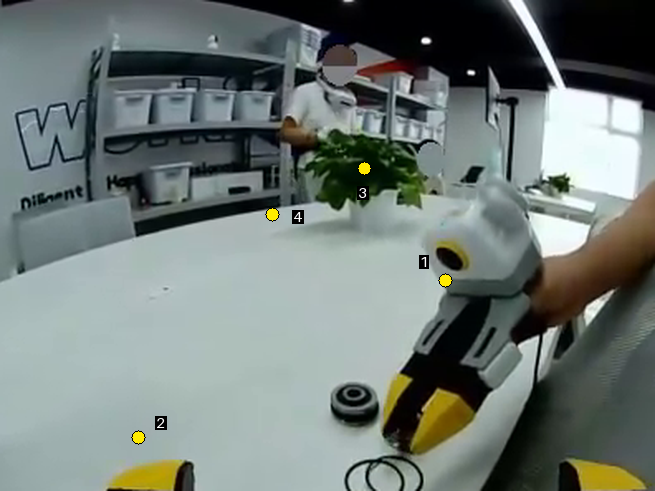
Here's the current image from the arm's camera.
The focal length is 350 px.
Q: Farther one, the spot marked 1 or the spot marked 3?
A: the spot marked 3
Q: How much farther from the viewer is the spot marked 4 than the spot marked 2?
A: around 114.1 cm
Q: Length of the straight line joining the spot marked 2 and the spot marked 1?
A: around 30.8 cm
